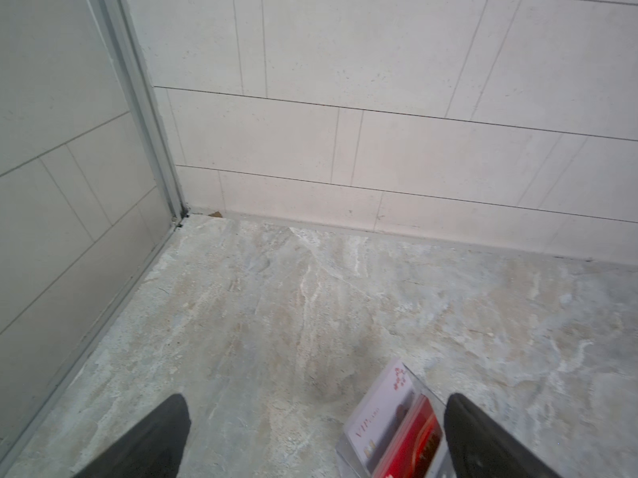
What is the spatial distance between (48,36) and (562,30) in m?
0.60

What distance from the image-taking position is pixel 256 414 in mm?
278

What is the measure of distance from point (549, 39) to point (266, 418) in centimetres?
54.3

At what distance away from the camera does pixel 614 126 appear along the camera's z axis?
400mm

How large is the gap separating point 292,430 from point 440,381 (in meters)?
0.19

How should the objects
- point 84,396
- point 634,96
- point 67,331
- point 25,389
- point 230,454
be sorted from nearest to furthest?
point 230,454 < point 84,396 < point 25,389 < point 67,331 < point 634,96

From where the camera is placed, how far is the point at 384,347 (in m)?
0.35

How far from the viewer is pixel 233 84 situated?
0.42 meters

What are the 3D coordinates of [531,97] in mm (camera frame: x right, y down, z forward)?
(299, -184, 392)

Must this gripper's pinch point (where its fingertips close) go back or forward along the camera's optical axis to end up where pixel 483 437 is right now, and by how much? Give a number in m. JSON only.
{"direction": "back", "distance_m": 0.022}

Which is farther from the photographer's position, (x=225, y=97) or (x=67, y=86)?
(x=225, y=97)

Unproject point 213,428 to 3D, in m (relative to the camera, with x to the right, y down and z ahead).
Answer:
(-0.109, 0.184, 0.266)

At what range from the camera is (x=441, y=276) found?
450 mm

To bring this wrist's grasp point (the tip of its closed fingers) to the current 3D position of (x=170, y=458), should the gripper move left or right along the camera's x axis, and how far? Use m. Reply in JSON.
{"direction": "left", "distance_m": 0.043}

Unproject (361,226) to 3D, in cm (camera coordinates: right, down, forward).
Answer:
(8.6, -2.2, 54.9)

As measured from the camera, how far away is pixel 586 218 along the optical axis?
1.599 feet

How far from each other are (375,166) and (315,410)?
36.3cm

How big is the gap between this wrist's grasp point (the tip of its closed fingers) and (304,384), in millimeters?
239

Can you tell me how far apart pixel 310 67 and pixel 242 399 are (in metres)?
0.42

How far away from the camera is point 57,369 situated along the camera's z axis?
13.11 inches

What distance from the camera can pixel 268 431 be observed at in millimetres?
268

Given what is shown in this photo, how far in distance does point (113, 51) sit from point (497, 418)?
25.91 inches

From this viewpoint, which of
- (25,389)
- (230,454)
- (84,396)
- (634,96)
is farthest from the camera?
(634,96)

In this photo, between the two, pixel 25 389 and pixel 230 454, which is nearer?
pixel 230 454

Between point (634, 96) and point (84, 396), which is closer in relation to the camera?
point (84, 396)

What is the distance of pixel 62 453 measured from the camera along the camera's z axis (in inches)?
9.45

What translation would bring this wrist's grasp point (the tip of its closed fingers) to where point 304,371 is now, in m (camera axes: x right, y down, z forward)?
(-0.016, 0.095, 0.225)
